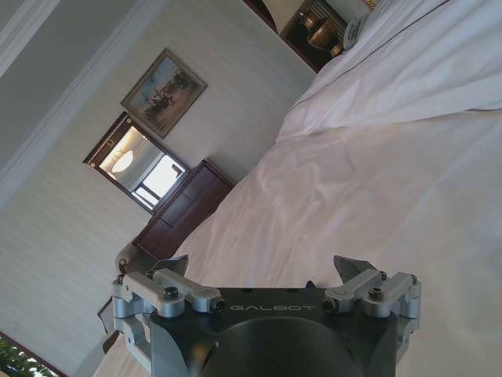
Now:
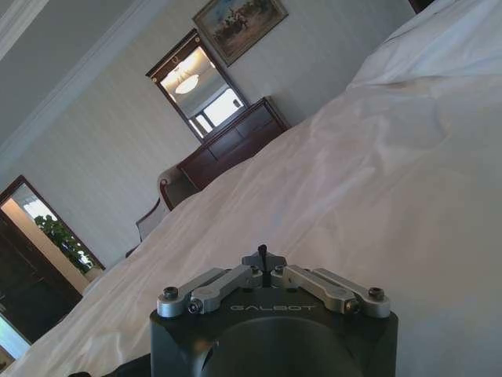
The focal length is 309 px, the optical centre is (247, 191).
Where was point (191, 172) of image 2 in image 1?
[149, 245]
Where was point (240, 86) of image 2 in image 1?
[178, 154]
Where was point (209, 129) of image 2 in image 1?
[154, 200]
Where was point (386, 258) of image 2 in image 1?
[342, 250]
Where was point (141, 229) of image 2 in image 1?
[104, 318]
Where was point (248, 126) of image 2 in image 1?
[194, 188]
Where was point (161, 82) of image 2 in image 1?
[100, 166]
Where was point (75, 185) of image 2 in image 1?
[20, 292]
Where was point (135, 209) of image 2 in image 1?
[94, 299]
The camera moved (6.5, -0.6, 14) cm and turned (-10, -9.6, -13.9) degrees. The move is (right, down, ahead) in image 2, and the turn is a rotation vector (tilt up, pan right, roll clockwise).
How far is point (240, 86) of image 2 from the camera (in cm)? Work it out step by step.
Same point in image 1: (178, 154)
Lens distortion: small
Corrected for the turn = (178, 154) rotated by (10, 9.6, 13.9) degrees = (246, 90)
Disparity in x = 246 - 240 = 6 px, too small to triangulate
Depth by eye ≈ 329.4 cm
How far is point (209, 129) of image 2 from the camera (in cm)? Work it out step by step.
Same point in image 1: (154, 200)
Lens distortion: small
Corrected for the turn = (154, 200) rotated by (10, 9.6, 13.9) degrees = (214, 131)
Disparity in x = 214 - 209 = 5 px, too small to triangulate
Depth by eye ≈ 347.3 cm
